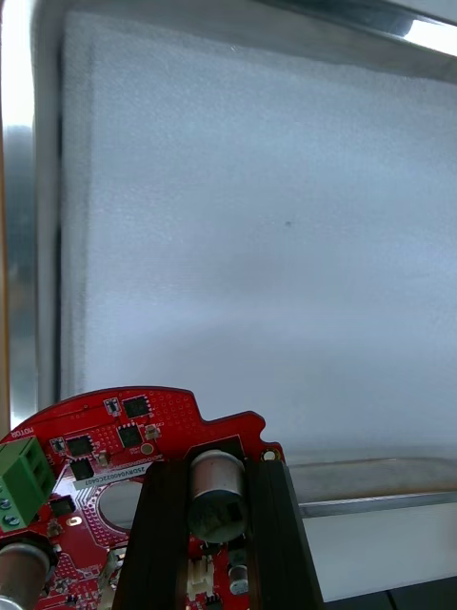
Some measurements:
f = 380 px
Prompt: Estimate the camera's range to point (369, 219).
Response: Roughly 7.8 inches.

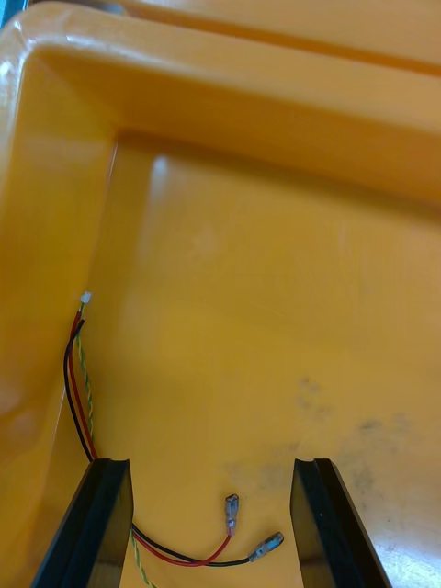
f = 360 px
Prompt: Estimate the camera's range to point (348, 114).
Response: Roughly 4.2 inches.

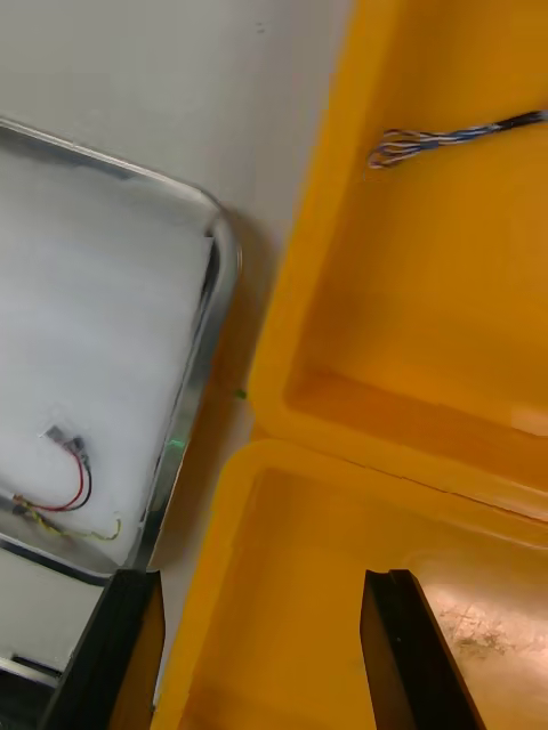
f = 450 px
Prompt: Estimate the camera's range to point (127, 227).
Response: Roughly 10.0 inches.

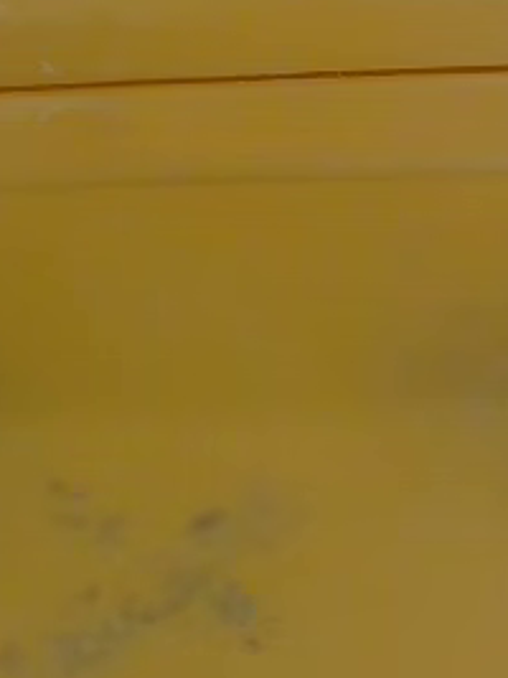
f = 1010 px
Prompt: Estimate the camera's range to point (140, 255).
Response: Roughly 8.6 inches.

